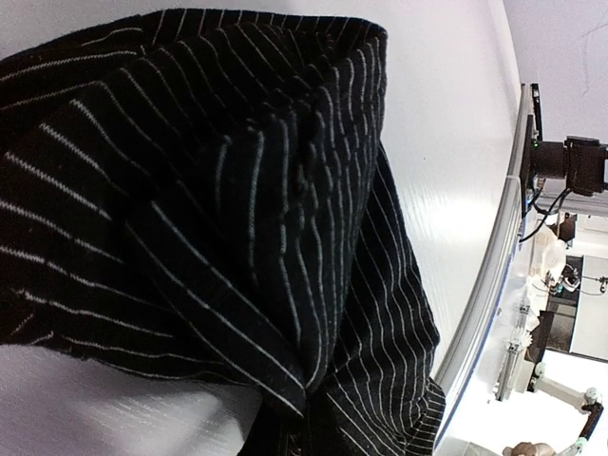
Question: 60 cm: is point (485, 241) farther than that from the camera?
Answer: Nope

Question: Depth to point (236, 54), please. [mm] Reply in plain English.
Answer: Point (236, 54) has a depth from the camera of 67 mm.

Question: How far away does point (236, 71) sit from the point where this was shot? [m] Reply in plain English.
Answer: The camera is separated from point (236, 71) by 0.068 m.

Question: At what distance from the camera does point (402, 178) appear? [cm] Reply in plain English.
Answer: From where the picture was taken, point (402, 178) is about 14.8 cm away.

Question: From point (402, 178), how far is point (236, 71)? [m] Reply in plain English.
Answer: Going straight from point (402, 178) to point (236, 71) covers 0.104 m.

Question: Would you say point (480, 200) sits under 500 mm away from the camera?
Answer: Yep

